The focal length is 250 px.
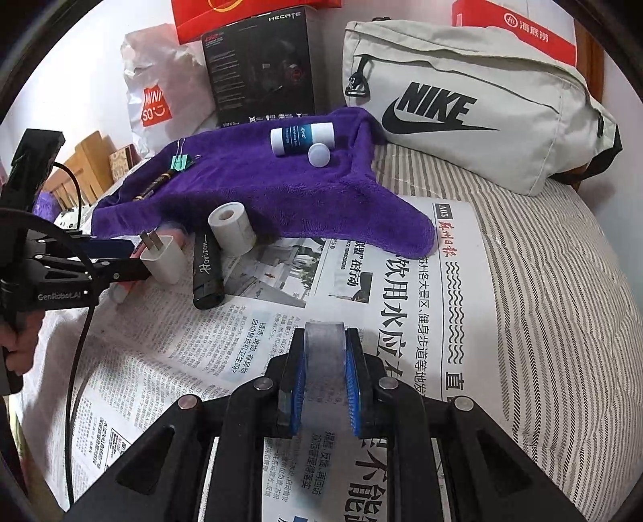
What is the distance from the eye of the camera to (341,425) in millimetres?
95

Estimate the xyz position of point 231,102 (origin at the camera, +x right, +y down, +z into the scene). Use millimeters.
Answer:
(-187, -335, 374)

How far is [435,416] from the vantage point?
63 mm

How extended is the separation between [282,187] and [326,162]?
0.340ft

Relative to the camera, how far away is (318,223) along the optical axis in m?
0.172

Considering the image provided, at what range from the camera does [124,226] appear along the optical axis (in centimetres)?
21.1

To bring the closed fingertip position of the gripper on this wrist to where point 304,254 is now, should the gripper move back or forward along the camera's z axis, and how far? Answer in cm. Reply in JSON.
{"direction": "forward", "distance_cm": 4.2}

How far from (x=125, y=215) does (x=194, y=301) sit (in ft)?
0.555

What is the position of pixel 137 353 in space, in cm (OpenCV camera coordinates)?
(-12.6, 5.3, 12.2)

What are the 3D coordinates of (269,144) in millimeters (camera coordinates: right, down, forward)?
(-80, -181, 309)

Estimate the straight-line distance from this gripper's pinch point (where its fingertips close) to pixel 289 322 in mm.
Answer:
25

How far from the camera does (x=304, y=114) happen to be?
380 mm

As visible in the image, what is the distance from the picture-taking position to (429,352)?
11.6 centimetres

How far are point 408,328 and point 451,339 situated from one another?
0.026 m

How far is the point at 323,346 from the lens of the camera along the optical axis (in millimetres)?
119

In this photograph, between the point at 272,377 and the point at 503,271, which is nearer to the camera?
the point at 272,377

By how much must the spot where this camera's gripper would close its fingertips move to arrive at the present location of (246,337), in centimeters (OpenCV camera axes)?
(-4.7, 0.0, 0.3)

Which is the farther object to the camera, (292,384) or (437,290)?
(437,290)

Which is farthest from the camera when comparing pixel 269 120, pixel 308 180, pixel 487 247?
pixel 269 120

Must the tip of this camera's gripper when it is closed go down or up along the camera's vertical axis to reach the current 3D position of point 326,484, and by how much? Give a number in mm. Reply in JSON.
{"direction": "down", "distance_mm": 56}

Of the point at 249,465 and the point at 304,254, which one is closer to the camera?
the point at 249,465

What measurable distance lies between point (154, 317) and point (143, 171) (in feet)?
0.915

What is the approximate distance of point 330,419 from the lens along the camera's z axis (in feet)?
0.317

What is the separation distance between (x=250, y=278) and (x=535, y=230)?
0.259 metres

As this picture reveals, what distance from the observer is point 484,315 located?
123 mm

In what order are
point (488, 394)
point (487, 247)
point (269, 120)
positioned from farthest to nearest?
point (269, 120), point (487, 247), point (488, 394)
